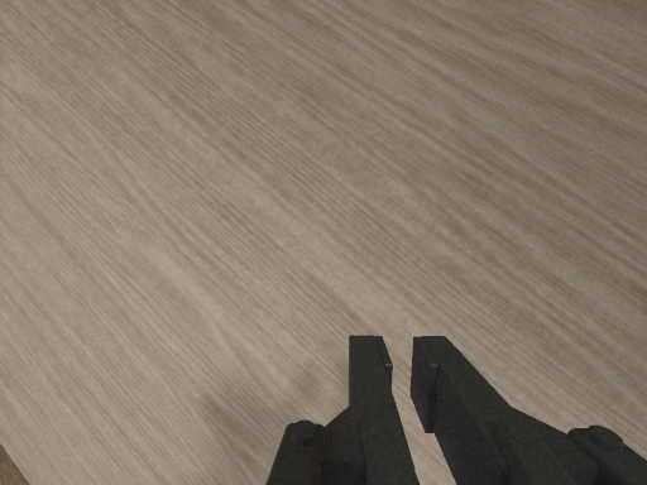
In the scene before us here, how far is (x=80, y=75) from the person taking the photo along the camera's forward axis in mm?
229

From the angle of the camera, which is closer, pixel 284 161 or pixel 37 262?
pixel 284 161

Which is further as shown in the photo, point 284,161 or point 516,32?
point 284,161

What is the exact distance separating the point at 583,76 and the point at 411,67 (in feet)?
0.233

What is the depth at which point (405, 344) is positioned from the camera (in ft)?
0.543

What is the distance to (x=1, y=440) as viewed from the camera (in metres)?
0.415

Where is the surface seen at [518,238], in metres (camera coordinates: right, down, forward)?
(0.094, -0.002, 0.136)

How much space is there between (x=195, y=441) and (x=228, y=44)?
0.315 meters

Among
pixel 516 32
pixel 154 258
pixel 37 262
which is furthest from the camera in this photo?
pixel 37 262

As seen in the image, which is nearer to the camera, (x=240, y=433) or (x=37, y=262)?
(x=240, y=433)

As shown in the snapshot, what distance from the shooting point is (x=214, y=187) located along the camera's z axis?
198 mm

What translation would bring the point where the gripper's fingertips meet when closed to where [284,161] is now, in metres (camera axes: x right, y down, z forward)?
(-0.049, -0.092, 0.079)

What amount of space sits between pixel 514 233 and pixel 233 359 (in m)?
0.205

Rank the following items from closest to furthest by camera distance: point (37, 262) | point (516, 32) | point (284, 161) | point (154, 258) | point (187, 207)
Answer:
point (516, 32)
point (284, 161)
point (187, 207)
point (154, 258)
point (37, 262)

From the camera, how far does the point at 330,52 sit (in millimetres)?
154

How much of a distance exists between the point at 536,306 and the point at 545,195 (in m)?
0.054

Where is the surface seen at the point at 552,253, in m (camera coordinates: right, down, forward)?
(0.107, 0.005, 0.132)

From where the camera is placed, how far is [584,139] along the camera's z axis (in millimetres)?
121

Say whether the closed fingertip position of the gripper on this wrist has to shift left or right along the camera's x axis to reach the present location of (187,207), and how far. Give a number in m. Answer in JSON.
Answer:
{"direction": "left", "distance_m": 0.126}

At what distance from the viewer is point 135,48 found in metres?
0.204

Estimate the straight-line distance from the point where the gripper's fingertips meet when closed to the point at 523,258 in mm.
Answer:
90

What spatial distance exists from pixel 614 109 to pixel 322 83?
132 millimetres

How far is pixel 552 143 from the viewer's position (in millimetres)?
125

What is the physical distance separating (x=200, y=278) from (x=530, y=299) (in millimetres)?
211

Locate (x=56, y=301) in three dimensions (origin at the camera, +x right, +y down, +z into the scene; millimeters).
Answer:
(-283, 62, 298)

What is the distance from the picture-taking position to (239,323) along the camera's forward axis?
0.210m

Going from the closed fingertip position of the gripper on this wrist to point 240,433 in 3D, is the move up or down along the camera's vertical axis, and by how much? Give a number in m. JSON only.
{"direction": "down", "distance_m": 0.113}
